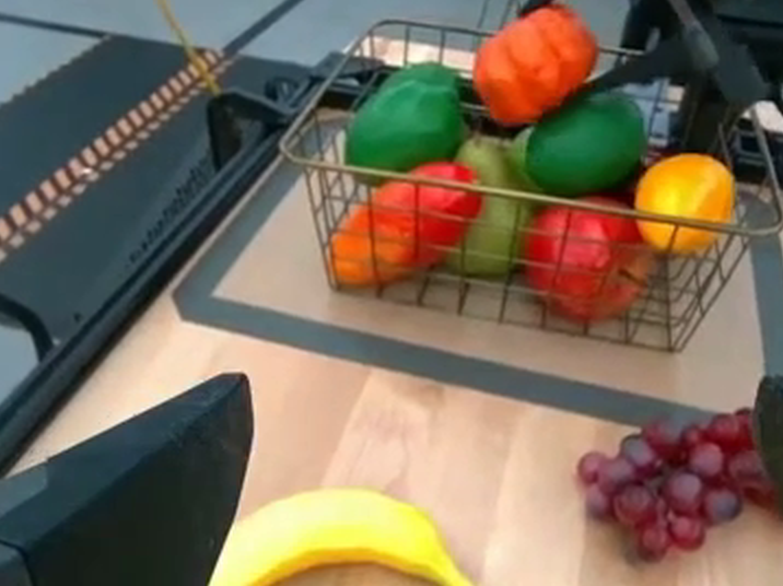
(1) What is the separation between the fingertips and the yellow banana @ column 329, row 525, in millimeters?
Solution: roughly 242 mm
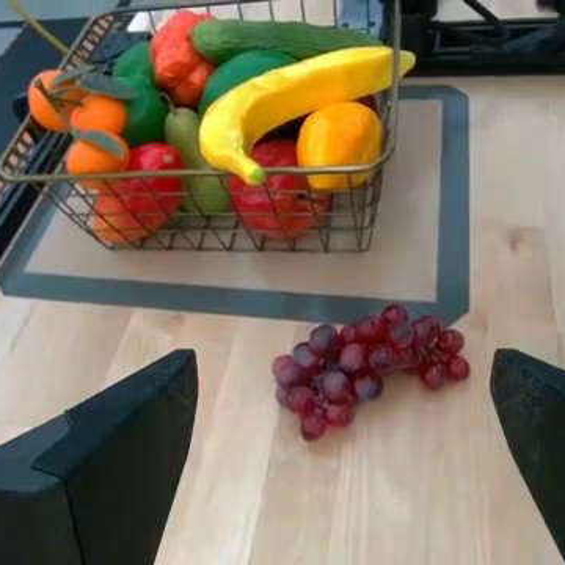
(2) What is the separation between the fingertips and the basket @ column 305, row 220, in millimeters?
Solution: roughly 301 mm
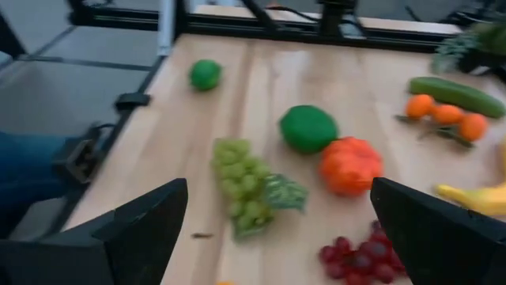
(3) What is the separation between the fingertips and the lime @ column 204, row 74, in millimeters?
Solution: roughly 375 mm
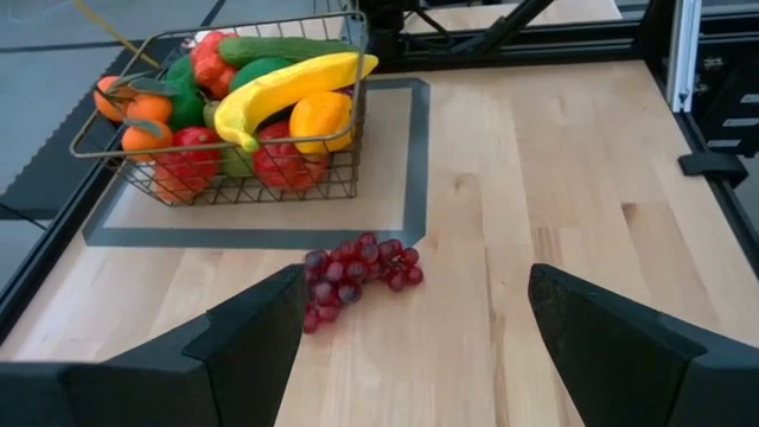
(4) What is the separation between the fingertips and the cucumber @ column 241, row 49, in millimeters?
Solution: roughly 403 mm
